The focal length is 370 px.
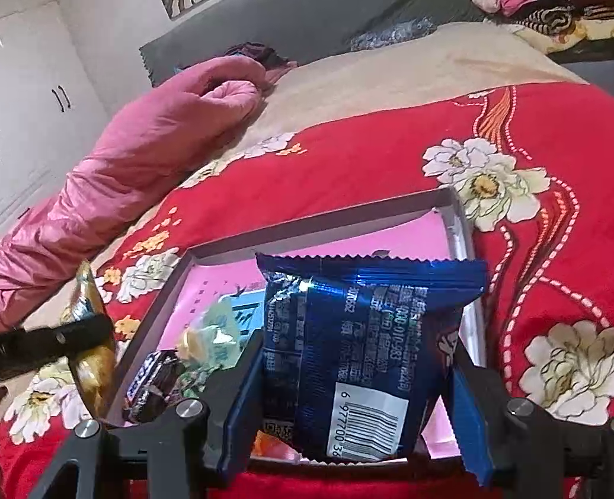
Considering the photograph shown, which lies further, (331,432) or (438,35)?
(438,35)

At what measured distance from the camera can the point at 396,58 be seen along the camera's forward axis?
1083mm

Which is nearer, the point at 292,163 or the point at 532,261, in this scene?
the point at 532,261

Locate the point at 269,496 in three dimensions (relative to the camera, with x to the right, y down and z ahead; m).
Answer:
(-0.026, 0.143, 0.176)

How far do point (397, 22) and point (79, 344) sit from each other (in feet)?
6.463

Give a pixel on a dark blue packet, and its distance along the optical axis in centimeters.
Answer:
(360, 349), 9.4 centimeters

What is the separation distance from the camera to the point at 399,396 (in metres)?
0.091

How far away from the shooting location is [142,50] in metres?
2.122

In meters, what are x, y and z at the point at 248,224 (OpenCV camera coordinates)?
(-0.076, -0.031, 0.465)

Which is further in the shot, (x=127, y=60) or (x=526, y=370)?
(x=127, y=60)

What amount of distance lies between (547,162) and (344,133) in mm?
350

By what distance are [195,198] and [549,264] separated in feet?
1.781

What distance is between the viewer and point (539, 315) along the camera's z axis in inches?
6.87

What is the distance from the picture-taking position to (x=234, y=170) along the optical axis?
0.621 m

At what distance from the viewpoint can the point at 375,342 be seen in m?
0.092

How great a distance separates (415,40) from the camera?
4.369ft

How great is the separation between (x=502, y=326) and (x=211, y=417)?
0.175m

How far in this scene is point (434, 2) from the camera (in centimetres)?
148.2
